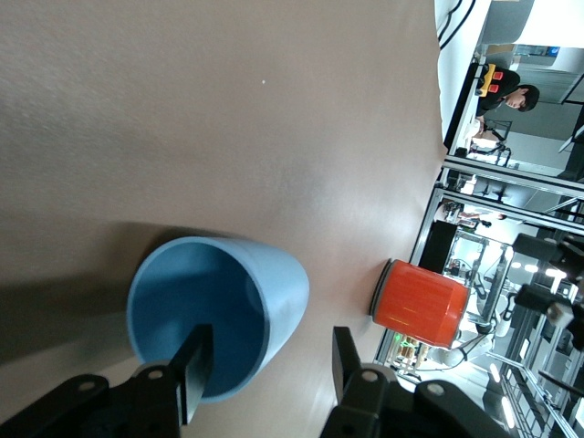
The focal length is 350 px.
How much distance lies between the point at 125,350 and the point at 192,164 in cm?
10.7

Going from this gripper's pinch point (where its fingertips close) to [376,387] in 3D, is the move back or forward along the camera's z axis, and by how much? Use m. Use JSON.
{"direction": "back", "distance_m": 0.055}

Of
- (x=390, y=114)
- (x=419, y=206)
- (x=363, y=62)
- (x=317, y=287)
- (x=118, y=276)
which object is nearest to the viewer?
(x=118, y=276)

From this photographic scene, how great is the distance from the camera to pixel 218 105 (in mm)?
197

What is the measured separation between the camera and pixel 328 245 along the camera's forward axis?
45.0cm

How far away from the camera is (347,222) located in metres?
0.490

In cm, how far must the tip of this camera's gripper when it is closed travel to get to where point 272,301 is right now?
2.6

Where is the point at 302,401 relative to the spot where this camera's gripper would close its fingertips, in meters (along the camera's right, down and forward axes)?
(0.023, 0.227, 0.405)

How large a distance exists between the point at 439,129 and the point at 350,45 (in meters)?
0.820

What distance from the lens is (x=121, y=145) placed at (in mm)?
151

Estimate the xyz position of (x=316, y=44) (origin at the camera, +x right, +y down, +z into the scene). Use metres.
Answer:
(0.016, -0.138, 0.272)

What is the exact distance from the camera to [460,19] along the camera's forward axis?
0.795 meters

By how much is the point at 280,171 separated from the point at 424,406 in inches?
8.23

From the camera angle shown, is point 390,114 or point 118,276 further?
point 390,114

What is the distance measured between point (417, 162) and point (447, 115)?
0.383 meters

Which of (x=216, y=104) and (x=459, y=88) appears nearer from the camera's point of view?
(x=216, y=104)

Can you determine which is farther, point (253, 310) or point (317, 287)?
point (317, 287)

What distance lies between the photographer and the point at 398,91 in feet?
1.705

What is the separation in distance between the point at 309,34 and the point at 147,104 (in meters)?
0.154

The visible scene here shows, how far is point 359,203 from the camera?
20.28 inches

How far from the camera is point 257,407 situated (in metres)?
0.392

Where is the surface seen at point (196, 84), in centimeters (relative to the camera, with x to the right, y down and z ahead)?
(-5.0, -7.0, 17.8)

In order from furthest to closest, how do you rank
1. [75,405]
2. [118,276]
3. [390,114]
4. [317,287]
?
[390,114] → [317,287] → [118,276] → [75,405]

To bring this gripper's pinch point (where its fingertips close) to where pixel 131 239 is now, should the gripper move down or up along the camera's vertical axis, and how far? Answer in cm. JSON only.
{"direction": "up", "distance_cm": 5.4}

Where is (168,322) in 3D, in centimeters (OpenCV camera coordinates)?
(-7.1, 5.6, 19.8)

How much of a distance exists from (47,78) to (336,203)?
0.333 m

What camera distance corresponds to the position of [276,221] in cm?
30.2
